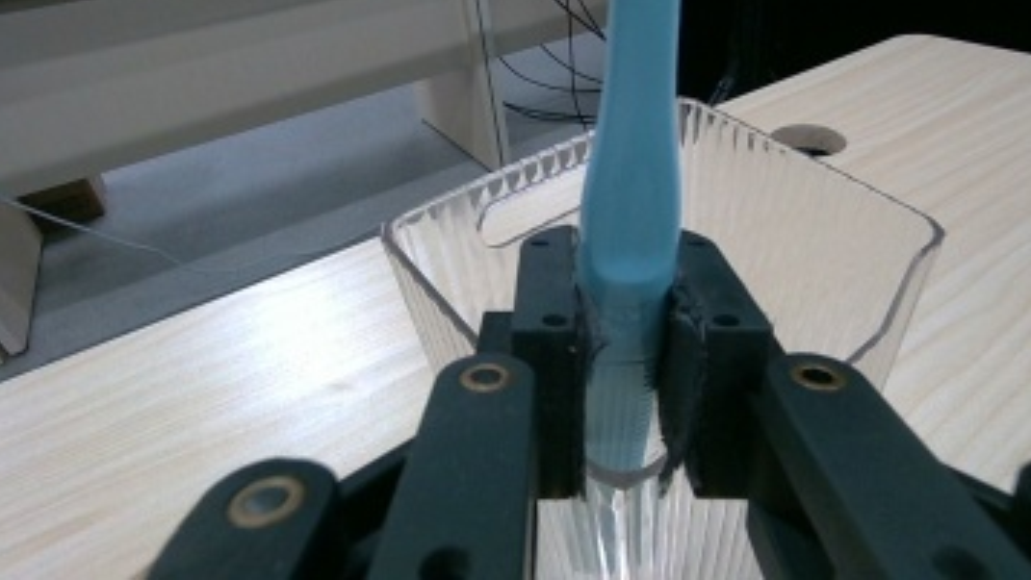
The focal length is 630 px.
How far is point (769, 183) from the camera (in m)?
0.18
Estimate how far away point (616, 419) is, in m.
0.09
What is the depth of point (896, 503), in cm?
5.1
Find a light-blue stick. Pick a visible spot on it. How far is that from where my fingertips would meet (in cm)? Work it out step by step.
Where the fingertips would meet: at (620, 269), depth ~ 11.2 cm
Light-blue stick: at (633, 200), depth ~ 8.2 cm
Ahead = object depth - fingertip depth = 8.2 - 11.2 = -3.0 cm
Right of the fingertips ~ -0.1 cm
Down from the fingertips ~ -1.1 cm
Distance = sqrt(ahead**2 + right**2 + down**2) = sqrt((-3.0)**2 + (-0.1)**2 + (-1.1)**2) = 3.2 cm
